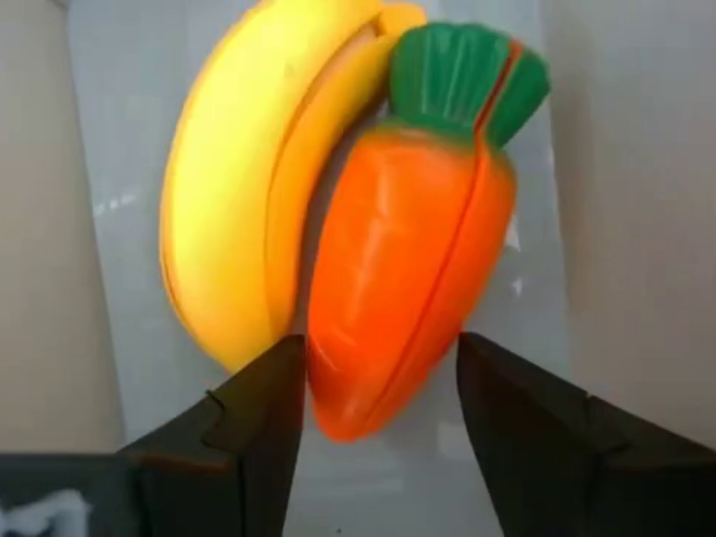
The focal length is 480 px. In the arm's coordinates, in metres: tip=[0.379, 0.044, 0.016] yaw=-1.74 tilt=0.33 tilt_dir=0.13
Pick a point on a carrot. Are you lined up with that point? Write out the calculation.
Carrot: at (404, 284)
Where the gripper would land: (378, 349)
Gap right in the picture ~ 0.006 m
Gap up in the picture ~ 0.015 m
Picture right, in the arm's axes = (cos(yaw), sin(yaw)) = (cos(-1.74), sin(-1.74)) = (-0.168, -0.986)
Picture up, in the arm's axes = (-sin(yaw), cos(yaw)) = (0.986, -0.168)
Move = gap right * picture right + gap up * picture up = 0.006 * (-0.168, -0.986) + 0.015 * (0.986, -0.168) = (0.014, -0.008) m
Target = tip + move = (0.379, 0.044) + (0.014, -0.008) = (0.393, 0.036) m
Length of the move = sqrt(0.014**2 + (-0.008)**2) = 0.016 m
Lined up (within 0.02 m)? 0.016 < 0.02, so yes
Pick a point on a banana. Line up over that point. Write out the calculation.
Banana: at (245, 194)
Where the gripper would land: (378, 349)
Gap right in the picture ~ -0.030 m
Gap up in the picture ~ 0.034 m
Picture right, in the arm's axes = (cos(yaw), sin(yaw)) = (cos(-1.74), sin(-1.74)) = (-0.168, -0.986)
Picture up, in the arm's axes = (-sin(yaw), cos(yaw)) = (0.986, -0.168)
Move = gap right * picture right + gap up * picture up = -0.030 * (-0.168, -0.986) + 0.034 * (0.986, -0.168) = (0.039, 0.024) m
Target = tip + move = (0.379, 0.044) + (0.039, 0.024) = (0.418, 0.068) m
Length of the move = sqrt(0.039**2 + 0.024**2) = 0.046 m
Lined up to begin with (within 0.02 m)? 0.046 >= 0.02, so no
